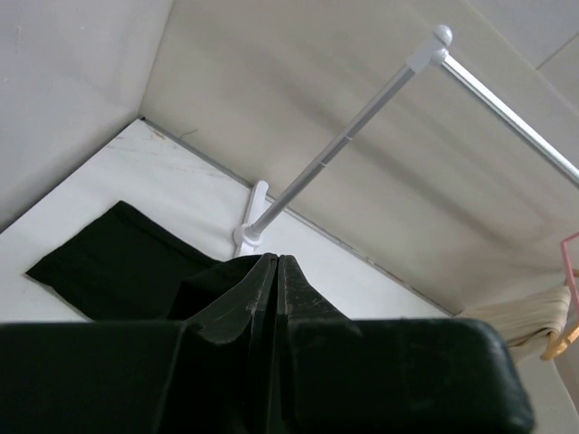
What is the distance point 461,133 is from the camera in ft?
2.409

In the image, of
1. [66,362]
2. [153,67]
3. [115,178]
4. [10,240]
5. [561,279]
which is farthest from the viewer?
[561,279]

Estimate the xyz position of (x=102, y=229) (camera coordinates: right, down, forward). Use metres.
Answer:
(-0.309, 0.011, 0.573)

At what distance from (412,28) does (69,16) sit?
0.533m

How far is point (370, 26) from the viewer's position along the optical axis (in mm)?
631

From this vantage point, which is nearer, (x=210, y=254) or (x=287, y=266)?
(x=287, y=266)

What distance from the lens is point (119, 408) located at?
2.9cm

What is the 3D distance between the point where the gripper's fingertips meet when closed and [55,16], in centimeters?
40.3

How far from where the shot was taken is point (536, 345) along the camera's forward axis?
0.704 meters

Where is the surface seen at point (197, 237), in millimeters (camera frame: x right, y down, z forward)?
(-181, 29, 679)

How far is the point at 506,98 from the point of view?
681mm

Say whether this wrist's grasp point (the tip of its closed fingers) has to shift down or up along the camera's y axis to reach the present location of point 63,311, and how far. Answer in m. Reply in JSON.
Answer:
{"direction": "down", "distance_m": 0.105}

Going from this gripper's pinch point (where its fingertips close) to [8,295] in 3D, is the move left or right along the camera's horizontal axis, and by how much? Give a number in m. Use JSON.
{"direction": "left", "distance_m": 0.358}

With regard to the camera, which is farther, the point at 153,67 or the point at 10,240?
the point at 153,67

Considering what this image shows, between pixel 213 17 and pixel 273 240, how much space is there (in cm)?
46.0

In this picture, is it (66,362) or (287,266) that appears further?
(287,266)

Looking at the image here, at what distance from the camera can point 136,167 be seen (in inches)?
27.31

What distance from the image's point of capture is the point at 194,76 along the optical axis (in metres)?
0.733

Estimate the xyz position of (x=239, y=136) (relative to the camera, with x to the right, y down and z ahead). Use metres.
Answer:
(-0.121, -0.196, 0.813)

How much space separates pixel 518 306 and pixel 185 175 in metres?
0.799

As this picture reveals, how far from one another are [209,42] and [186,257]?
41.8 centimetres

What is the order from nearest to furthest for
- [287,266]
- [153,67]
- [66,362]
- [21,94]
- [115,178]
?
1. [66,362]
2. [287,266]
3. [21,94]
4. [115,178]
5. [153,67]

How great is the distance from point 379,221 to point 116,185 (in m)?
0.613

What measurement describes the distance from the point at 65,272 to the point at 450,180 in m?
0.772

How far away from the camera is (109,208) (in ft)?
1.991

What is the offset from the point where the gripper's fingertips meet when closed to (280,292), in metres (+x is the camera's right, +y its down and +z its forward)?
(0.002, 0.004, -0.049)

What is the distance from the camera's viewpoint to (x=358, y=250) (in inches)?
38.89
